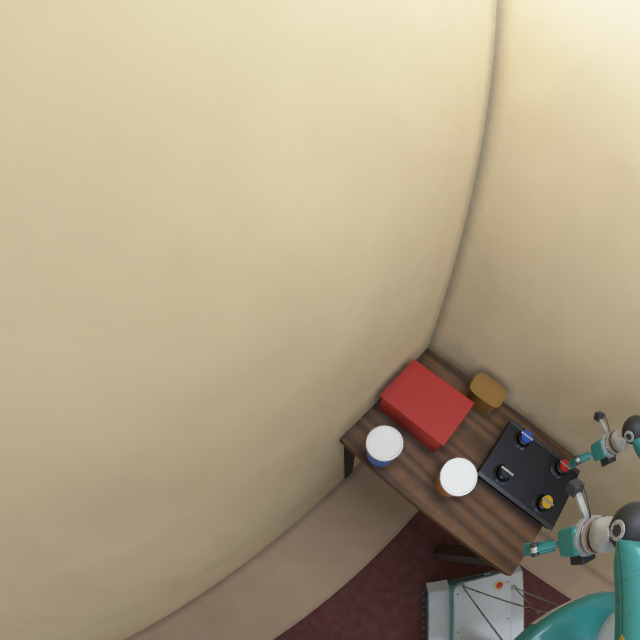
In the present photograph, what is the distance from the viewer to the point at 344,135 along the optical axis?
0.946 ft

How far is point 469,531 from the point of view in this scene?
0.695 m

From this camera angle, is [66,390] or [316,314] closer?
[66,390]

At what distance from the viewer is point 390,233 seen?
1.534 feet

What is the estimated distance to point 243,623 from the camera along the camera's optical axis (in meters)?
1.016

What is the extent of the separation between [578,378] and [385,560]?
1.258m

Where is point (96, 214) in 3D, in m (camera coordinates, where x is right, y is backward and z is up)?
(-0.154, -0.168, 0.073)

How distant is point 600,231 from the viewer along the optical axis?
0.434 meters

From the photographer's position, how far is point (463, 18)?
0.277 meters

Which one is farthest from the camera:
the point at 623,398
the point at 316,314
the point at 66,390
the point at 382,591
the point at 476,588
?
the point at 382,591

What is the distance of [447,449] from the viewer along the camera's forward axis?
874 millimetres

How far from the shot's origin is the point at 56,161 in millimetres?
126

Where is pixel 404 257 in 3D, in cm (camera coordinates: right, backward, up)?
(15.6, -55.2, 11.5)

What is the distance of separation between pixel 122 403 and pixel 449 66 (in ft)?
2.010

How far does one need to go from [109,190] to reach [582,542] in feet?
2.248

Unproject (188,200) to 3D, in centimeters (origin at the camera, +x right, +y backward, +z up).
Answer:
(-10.3, -21.7, 9.4)

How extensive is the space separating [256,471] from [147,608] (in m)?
0.992

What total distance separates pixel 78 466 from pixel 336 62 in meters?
0.504

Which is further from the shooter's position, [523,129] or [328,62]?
[523,129]

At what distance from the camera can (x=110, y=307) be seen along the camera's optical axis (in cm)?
21.2

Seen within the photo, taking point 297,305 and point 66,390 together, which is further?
point 297,305

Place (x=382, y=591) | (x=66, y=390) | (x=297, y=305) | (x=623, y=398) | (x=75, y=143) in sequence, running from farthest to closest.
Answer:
1. (x=382, y=591)
2. (x=623, y=398)
3. (x=297, y=305)
4. (x=66, y=390)
5. (x=75, y=143)

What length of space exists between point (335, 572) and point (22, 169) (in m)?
1.768
